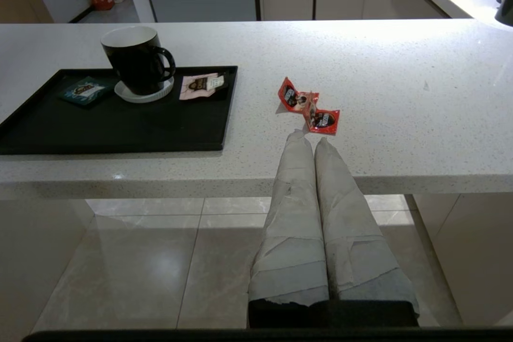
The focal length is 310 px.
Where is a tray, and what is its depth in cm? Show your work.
Location: (100, 138)
Edges: (13, 113), (230, 108)
Size in pixels = sqrt((230 - 13)^2 + (113 - 108)^2) = 217 px
Physical size ≈ 34.0 cm
Depth = focal length * physical size / size in pixels = 310 * 34.0 / 217 = 48.6 cm
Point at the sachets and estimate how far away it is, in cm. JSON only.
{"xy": [309, 107], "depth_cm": 49.5}
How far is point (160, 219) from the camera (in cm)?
145.6
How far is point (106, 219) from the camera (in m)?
1.45
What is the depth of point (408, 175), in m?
0.41
